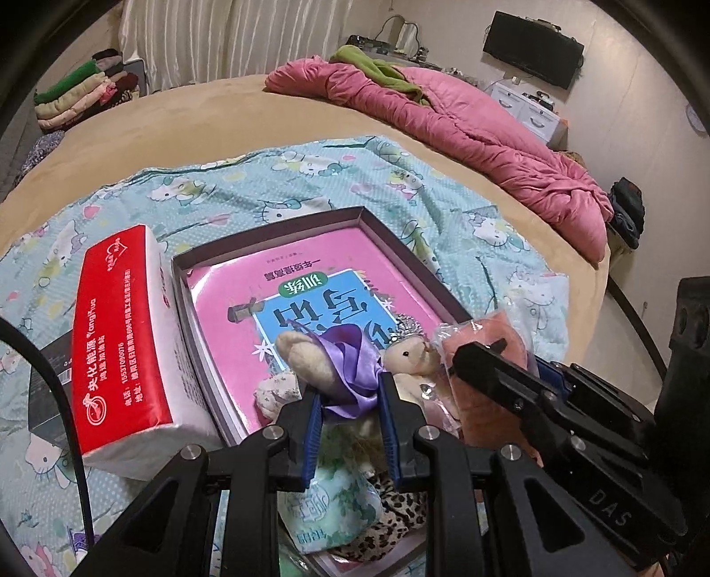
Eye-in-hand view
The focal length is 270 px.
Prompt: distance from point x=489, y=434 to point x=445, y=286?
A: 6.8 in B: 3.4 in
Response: A

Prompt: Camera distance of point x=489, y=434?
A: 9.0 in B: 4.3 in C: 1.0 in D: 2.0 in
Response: B

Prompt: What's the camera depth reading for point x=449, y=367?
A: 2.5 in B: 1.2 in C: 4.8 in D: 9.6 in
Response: C

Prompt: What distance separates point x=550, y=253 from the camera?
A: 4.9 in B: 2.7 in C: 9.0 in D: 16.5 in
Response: D

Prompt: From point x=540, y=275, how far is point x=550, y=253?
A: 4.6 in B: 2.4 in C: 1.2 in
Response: A

